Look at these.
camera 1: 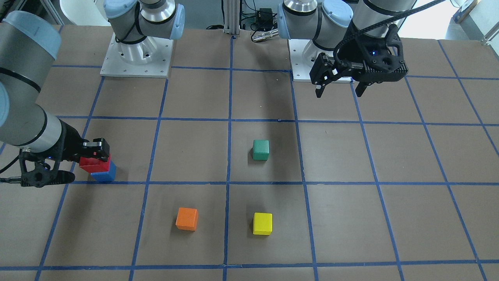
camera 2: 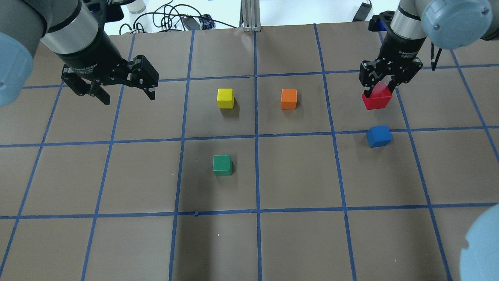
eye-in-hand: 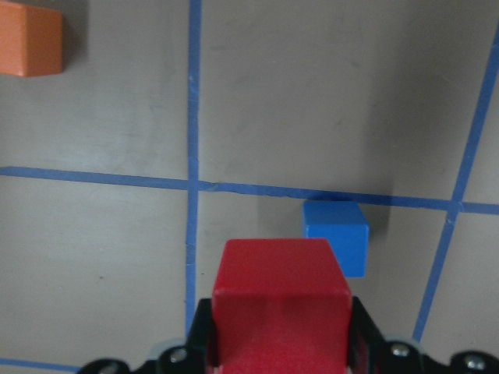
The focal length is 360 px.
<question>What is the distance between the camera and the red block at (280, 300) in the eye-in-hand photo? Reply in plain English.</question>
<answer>That's 12.5 cm.</answer>
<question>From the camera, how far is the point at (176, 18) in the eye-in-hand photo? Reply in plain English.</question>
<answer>28.5 cm.</answer>
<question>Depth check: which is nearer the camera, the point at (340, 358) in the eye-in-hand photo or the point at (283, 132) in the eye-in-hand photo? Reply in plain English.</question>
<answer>Should be the point at (340, 358) in the eye-in-hand photo.</answer>
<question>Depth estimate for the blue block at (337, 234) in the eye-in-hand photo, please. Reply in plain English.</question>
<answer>Somewhere near 28.5 cm.</answer>
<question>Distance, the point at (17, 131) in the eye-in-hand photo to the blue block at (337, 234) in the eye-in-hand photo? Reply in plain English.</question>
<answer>The distance is about 29.3 cm.</answer>
